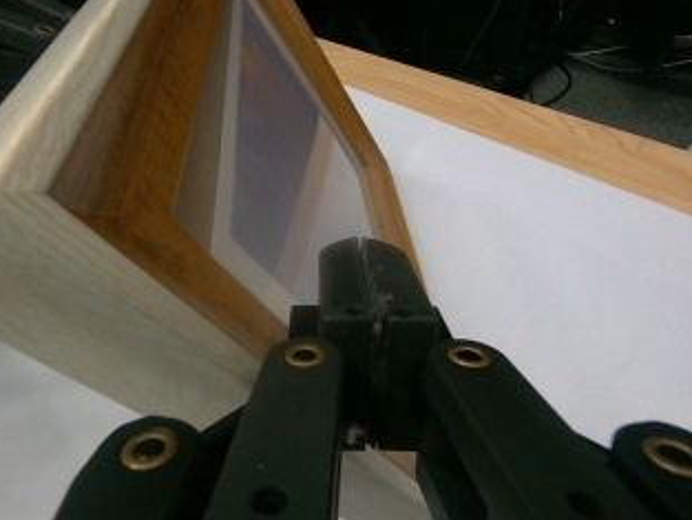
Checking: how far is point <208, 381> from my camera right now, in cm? 9 centimetres
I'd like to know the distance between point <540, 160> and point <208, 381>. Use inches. 13 inches
